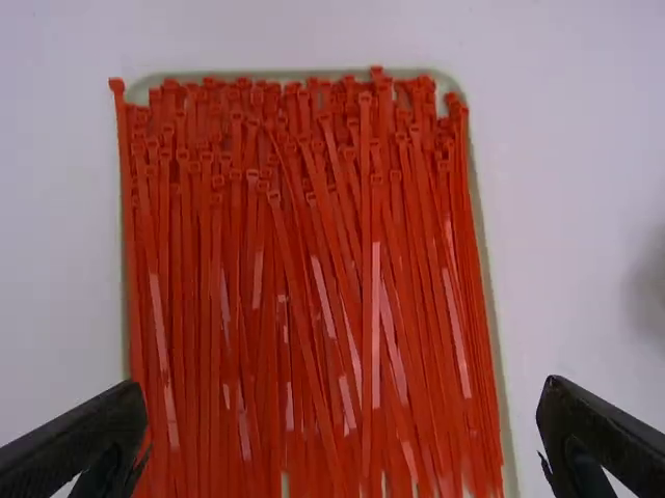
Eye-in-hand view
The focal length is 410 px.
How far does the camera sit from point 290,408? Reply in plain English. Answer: Measured from the camera, point 290,408 is 0.276 m away.
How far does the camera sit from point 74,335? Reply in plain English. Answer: Measured from the camera, point 74,335 is 0.272 m away.
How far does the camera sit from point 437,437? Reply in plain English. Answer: Measured from the camera, point 437,437 is 0.285 m away.
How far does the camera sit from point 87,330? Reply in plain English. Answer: Measured from the camera, point 87,330 is 0.273 m away.
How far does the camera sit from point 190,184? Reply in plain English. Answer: Measured from the camera, point 190,184 is 0.287 m away.
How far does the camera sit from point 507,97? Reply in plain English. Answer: Measured from the camera, point 507,97 is 0.338 m away.
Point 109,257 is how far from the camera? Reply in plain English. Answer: Measured from the camera, point 109,257 is 0.280 m away.
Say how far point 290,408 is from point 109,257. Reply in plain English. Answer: A string stretched from point 290,408 to point 109,257 would measure 0.163 m.
